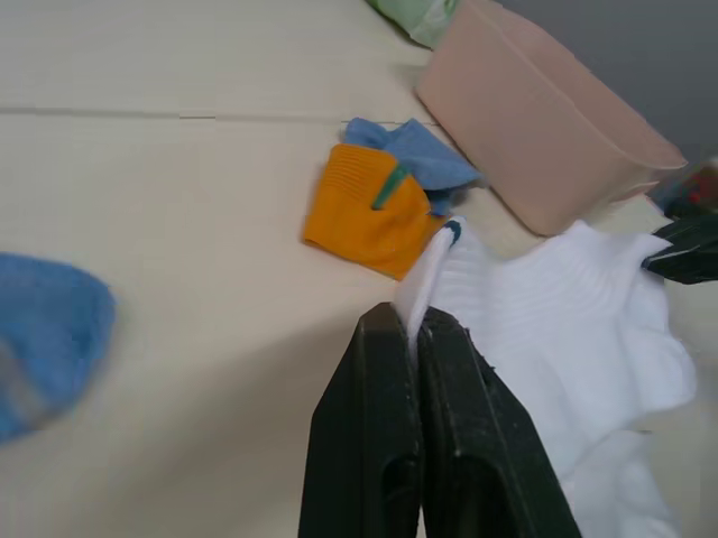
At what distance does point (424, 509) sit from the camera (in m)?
0.064

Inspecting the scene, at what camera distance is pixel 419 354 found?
0.249 ft

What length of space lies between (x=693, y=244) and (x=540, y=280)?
3.25 inches

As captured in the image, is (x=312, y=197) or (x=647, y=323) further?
(x=312, y=197)

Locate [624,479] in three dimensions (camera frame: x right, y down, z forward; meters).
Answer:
(0.134, 0.107, 0.222)

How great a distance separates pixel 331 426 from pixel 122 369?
13.4 cm

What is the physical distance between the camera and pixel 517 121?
377 millimetres

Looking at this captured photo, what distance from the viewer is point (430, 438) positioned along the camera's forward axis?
63 millimetres

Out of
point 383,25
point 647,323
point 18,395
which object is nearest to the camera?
point 18,395

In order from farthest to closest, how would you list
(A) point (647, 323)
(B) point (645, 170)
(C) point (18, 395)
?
(B) point (645, 170) > (A) point (647, 323) > (C) point (18, 395)

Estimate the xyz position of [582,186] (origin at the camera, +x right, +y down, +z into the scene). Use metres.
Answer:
(0.184, -0.066, 0.363)

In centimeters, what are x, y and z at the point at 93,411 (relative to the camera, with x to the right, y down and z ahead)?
(-9.2, 5.0, 15.3)

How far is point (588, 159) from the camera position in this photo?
13.73 inches

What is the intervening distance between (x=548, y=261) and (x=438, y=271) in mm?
121

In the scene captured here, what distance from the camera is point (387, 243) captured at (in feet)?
0.879

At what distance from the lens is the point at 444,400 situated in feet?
0.209

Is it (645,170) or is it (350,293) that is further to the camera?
(645,170)

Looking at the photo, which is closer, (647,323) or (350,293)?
(647,323)

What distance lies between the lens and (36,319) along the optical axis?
15.2 cm

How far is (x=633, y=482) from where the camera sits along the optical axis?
0.225 metres

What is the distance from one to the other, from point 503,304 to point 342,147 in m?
0.172

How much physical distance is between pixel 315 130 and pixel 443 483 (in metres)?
0.299
